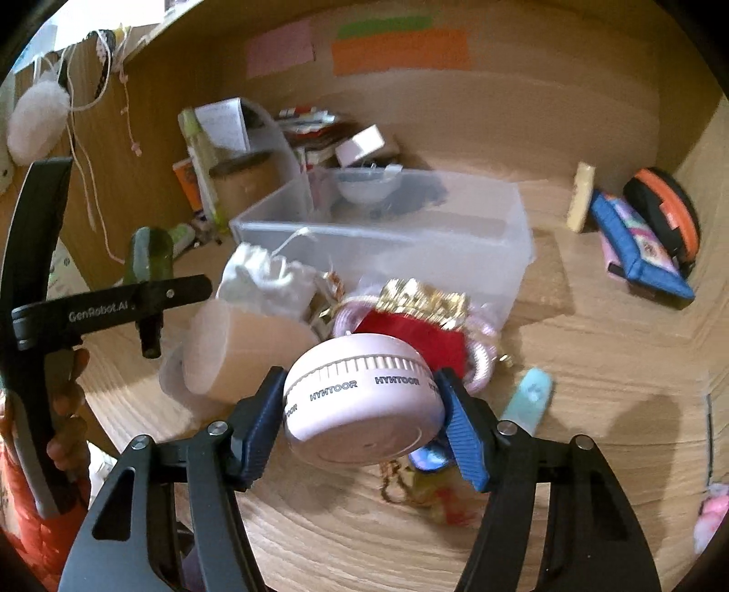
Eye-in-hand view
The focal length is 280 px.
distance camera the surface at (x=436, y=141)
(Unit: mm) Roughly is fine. 360 millimetres
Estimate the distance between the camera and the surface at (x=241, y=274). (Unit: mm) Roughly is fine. 211 millimetres
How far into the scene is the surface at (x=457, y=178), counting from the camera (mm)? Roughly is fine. 276 millimetres
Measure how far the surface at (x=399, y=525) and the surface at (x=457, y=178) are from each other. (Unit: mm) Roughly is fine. 315 millimetres
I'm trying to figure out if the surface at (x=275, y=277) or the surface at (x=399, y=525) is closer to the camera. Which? The surface at (x=399, y=525)
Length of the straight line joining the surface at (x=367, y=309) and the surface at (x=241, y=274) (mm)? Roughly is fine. 105 millimetres
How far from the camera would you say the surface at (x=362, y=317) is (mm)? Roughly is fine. 196 millimetres
